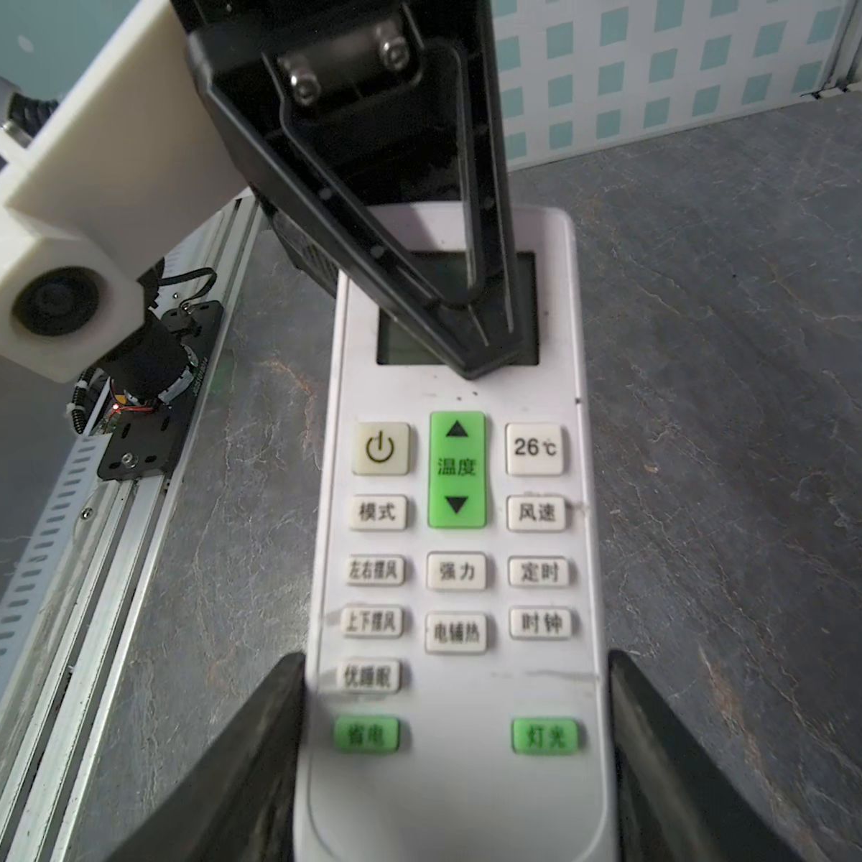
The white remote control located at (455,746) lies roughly 1.7 centimeters from the fingertips.
